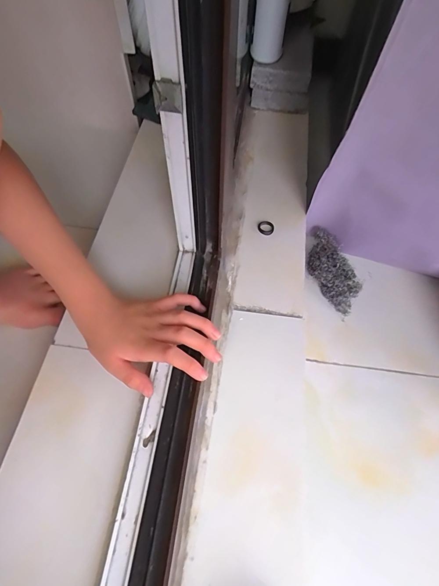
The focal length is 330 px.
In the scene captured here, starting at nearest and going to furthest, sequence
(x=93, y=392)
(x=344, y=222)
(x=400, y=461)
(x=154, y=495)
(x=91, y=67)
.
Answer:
(x=154, y=495), (x=93, y=392), (x=400, y=461), (x=344, y=222), (x=91, y=67)

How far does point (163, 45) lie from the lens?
0.217 metres

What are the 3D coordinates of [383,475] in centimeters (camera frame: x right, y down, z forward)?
(18.7, 20.8, 37.3)

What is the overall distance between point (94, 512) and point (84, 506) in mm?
11

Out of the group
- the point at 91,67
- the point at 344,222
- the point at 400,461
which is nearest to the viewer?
the point at 400,461

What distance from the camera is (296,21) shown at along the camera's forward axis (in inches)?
20.77

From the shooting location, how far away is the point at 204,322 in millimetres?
327

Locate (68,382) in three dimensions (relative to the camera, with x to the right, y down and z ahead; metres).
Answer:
(-0.157, 0.093, 0.339)

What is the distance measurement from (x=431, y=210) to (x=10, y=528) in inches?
19.98

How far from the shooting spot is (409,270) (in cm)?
49.6

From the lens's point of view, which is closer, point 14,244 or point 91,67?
point 14,244

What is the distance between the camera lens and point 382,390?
41.9cm

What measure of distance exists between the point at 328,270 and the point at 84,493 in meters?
0.399

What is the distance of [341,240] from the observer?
493mm

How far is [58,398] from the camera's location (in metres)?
0.330

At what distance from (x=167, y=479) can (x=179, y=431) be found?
0.135ft

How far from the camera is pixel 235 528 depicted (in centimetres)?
28.3

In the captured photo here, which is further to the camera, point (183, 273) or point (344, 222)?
point (344, 222)

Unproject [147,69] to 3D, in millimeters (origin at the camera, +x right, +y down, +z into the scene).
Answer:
(-141, -436, 639)

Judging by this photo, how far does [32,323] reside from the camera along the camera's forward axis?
0.426 meters

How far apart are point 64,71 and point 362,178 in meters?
0.501

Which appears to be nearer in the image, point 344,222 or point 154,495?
point 154,495

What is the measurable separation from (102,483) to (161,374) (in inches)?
4.30
